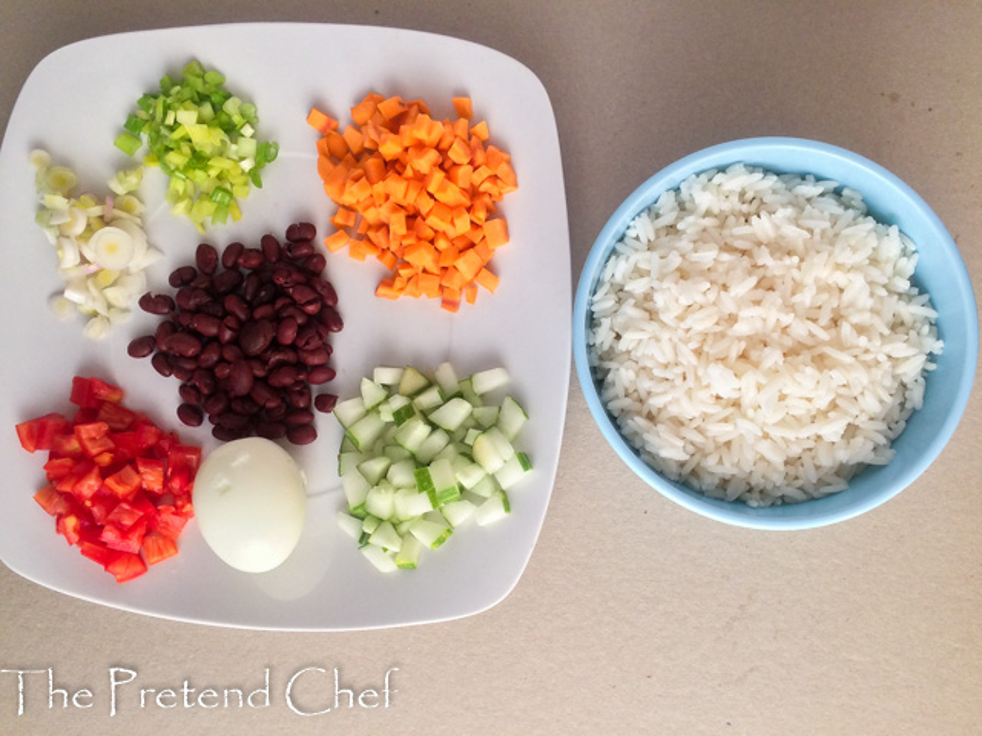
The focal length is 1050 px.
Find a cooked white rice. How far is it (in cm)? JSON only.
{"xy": [760, 336], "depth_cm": 41.4}
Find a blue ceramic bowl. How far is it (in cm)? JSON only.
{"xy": [929, 276], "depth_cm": 42.2}
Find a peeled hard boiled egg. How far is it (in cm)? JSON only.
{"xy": [250, 503], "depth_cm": 42.3}
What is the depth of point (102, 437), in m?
0.437
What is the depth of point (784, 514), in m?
0.415
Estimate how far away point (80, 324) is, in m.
0.456
